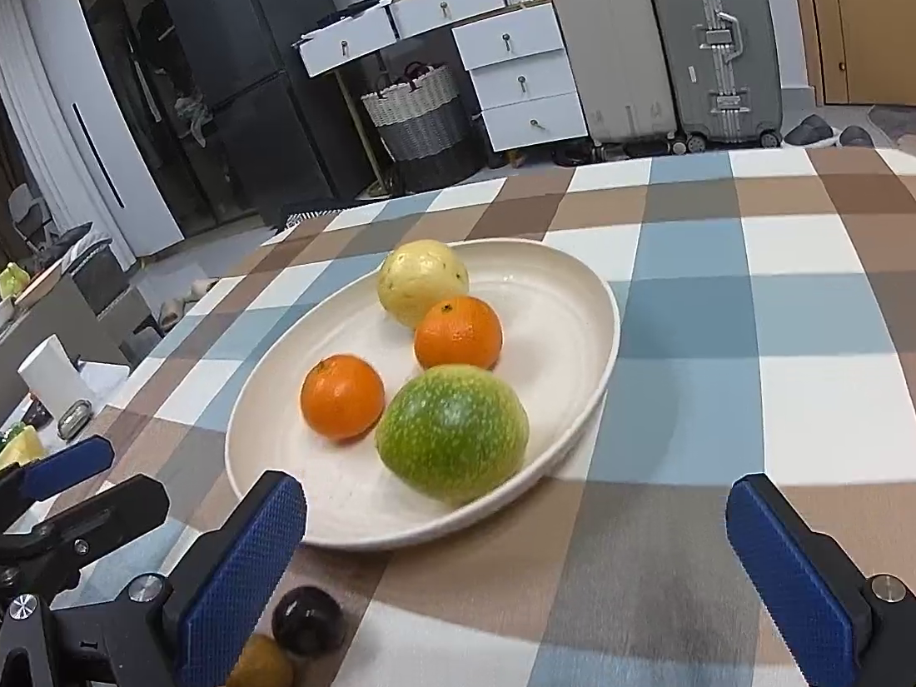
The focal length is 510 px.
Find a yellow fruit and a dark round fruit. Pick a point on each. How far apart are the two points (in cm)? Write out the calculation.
Yellow fruit: at (422, 281), depth ≈ 26.8 cm
Dark round fruit: at (307, 619), depth ≈ 14.9 cm
Difference across the image ≈ 13.1 cm
Depth difference = 26.8 - 14.9 = 11.9 cm
Distance = √(difference across the image² + depth difference²) = √(13.1² + 11.9²) = 17.7 cm
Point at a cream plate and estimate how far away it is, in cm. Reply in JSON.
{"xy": [576, 313], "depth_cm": 26.1}
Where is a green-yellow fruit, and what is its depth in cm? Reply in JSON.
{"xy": [453, 434], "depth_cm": 16.8}
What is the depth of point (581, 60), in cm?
149.7
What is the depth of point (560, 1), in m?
1.367
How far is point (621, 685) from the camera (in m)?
0.127
